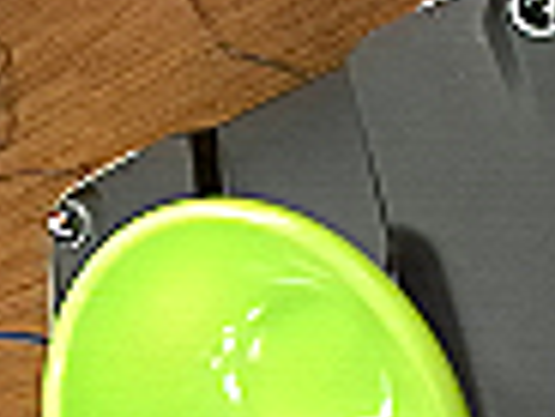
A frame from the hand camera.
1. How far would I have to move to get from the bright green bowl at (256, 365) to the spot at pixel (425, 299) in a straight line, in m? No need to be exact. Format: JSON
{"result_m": 0.28}
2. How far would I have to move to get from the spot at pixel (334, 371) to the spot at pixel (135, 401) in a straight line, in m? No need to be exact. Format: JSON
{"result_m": 0.05}
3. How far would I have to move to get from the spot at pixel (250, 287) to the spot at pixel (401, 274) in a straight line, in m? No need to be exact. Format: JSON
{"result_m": 0.29}
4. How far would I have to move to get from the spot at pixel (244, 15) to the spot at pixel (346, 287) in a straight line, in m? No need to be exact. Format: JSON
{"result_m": 0.81}
